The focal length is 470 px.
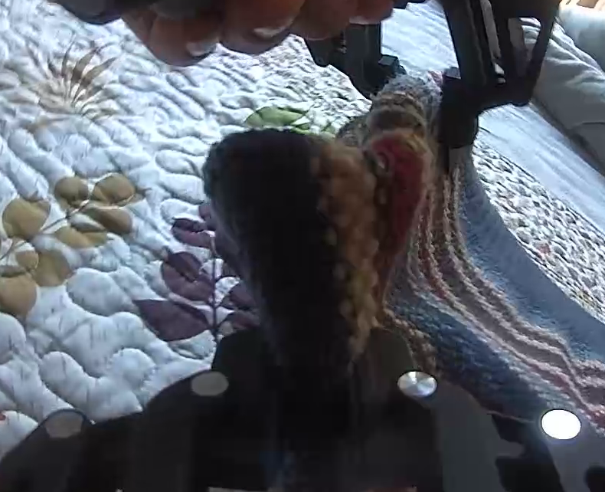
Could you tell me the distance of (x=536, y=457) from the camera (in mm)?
67

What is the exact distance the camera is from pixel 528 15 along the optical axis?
13.5 centimetres

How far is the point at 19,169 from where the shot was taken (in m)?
0.213

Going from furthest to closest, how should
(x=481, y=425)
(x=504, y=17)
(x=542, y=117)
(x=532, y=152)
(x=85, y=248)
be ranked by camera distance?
(x=542, y=117) → (x=532, y=152) → (x=85, y=248) → (x=504, y=17) → (x=481, y=425)

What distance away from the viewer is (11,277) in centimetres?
17.9

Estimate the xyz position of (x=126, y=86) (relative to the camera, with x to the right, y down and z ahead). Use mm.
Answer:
(-123, -108, 299)

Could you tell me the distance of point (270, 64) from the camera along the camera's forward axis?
41.1 centimetres

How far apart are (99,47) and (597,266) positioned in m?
0.528

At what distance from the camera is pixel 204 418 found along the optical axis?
79 mm

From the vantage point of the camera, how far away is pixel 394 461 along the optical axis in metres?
0.079

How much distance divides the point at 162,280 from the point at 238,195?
0.143m

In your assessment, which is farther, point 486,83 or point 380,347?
point 486,83

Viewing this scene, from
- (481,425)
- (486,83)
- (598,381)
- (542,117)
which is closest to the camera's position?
(481,425)

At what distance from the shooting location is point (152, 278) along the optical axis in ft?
0.683

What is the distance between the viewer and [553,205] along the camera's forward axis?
50.3 centimetres

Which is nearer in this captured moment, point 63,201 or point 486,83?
point 486,83

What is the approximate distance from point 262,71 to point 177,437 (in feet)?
1.220

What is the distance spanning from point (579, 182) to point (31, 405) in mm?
698

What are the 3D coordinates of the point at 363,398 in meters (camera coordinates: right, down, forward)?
(0.011, 0.029, 0.086)

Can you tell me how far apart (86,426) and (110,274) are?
13.6 cm

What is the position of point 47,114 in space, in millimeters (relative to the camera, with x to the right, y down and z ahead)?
(-154, -74, 245)

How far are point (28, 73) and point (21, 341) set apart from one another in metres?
0.189

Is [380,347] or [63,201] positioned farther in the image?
[63,201]
